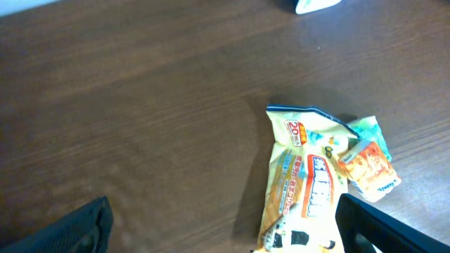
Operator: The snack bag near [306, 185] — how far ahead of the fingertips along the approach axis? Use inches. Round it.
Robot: It's 6 in.
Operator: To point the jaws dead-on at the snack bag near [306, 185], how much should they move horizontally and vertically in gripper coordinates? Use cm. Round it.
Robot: You'd move 10 cm right and 12 cm down.
